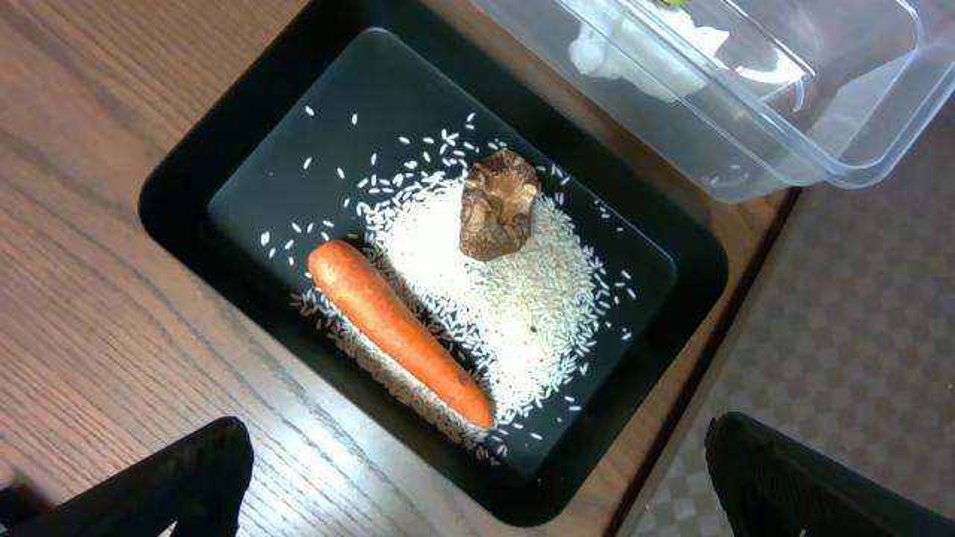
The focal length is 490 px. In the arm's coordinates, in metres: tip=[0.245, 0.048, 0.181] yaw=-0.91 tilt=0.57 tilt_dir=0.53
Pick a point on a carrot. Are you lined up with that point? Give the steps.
Carrot: pixel (349, 281)
Spot straight below the gripper: (453, 364)
Offset right in the image ≈ -0.055 m
Offset up in the image ≈ 0.044 m
Image right, in the arm's axes = (cos(yaw), sin(yaw)) = (cos(-0.91), sin(-0.91)) = (0.614, -0.790)
Image up, in the arm's axes = (-sin(yaw), cos(yaw)) = (0.790, 0.614)
Move = offset right × image right + offset up × image up = -0.055 × (0.614, -0.790) + 0.044 × (0.790, 0.614) = (0.001, 0.070) m
Goal = tip + move = (0.245, 0.048) + (0.001, 0.070) = (0.246, 0.118) m
Length of the move = √(0.001² + 0.070²) = 0.070 m
Lined up (within 0.02 m)? 0.070 ≥ 0.02, so no
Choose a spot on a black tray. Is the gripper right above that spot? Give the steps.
Black tray: pixel (230, 187)
Spot straight below the gripper: (453, 364)
Offset right in the image ≈ -0.132 m
Offset up in the image ≈ 0.101 m
Image right, in the arm's axes = (cos(yaw), sin(yaw)) = (cos(-0.91), sin(-0.91)) = (0.614, -0.790)
Image up, in the arm's axes = (-sin(yaw), cos(yaw)) = (0.790, 0.614)
Move = offset right × image right + offset up × image up = -0.132 × (0.614, -0.790) + 0.101 × (0.790, 0.614) = (-0.001, 0.166) m
Goal = tip + move = (0.245, 0.048) + (-0.001, 0.166) = (0.244, 0.214) m
Length of the move = √((-0.001)² + 0.166²) = 0.166 m
Lined up (within 0.02 m)? 0.166 ≥ 0.02, so no
